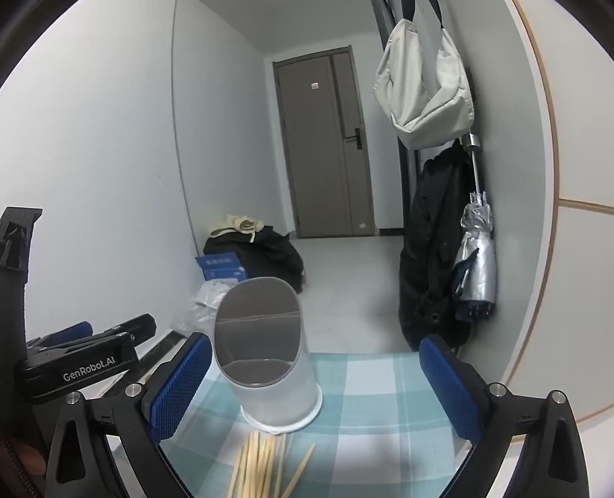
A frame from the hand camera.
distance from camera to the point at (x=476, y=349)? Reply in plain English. The point at (x=476, y=349) appears at a camera distance of 42.0 centimetres.
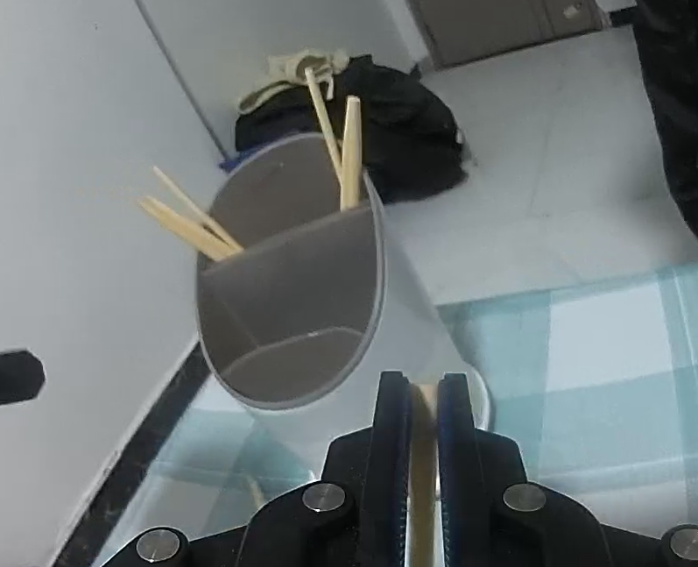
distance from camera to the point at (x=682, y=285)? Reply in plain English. The point at (x=682, y=285) appears at a camera distance of 29.5 centimetres.
